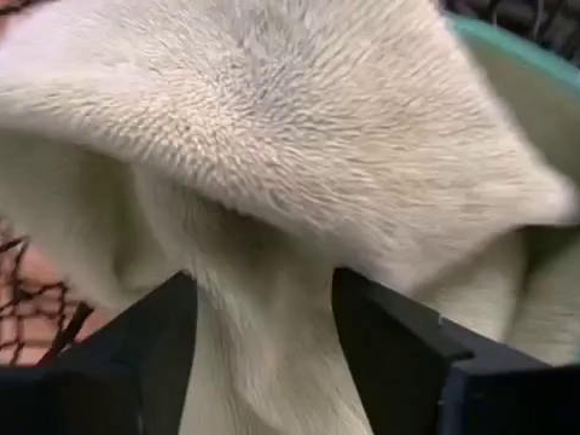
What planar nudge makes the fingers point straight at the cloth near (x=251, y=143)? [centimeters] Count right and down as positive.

-1, -4

